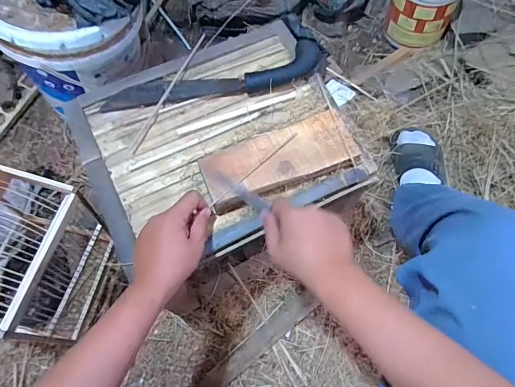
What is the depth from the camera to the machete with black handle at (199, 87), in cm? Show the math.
Edges: (101, 112), (301, 23)
Actual size across the view: about 36.4 cm
Size in the image = sqrt((301 - 101)^2 + (112 - 23)^2) = 219 px
Focal length: about 380 px
Depth = focal length * actual size / size in the image = 380 * 36.4 / 219 = 63.2 cm
